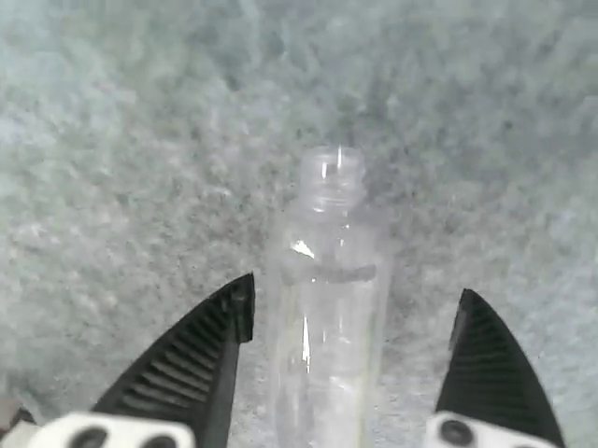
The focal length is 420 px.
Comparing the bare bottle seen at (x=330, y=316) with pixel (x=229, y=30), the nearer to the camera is pixel (x=229, y=30).
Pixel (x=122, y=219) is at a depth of 16cm.
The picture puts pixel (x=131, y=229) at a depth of 16cm.
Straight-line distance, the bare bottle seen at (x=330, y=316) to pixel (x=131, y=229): 8cm.
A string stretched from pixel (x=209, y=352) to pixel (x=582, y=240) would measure 14cm.
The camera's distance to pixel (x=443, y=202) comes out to 16cm.
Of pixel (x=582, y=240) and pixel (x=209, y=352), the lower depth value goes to pixel (x=209, y=352).
